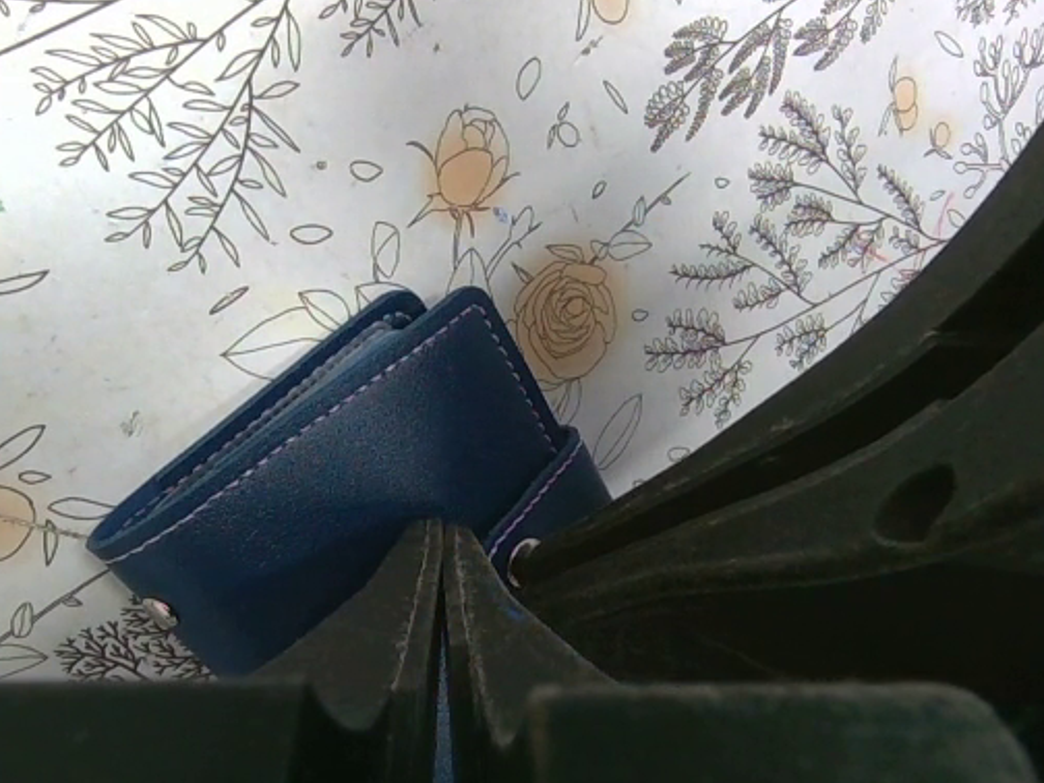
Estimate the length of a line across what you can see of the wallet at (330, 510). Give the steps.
Actual size ≈ 7.7 cm
Endpoints: (166, 624), (530, 374)
Apparent size = √((530 - 166)² + (624 - 374)²) = 442 px
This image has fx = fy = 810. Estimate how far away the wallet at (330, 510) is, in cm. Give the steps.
Distance = focal length · actual size / apparent size = 810 · 7.7 / 442 = 14.1 cm
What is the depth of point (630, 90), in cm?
17.0
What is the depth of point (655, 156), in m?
0.177
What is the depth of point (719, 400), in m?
0.202
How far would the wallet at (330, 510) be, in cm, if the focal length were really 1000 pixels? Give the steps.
Distance = focal length · actual size / apparent size = 1000 · 7.7 / 442 = 17.4 cm
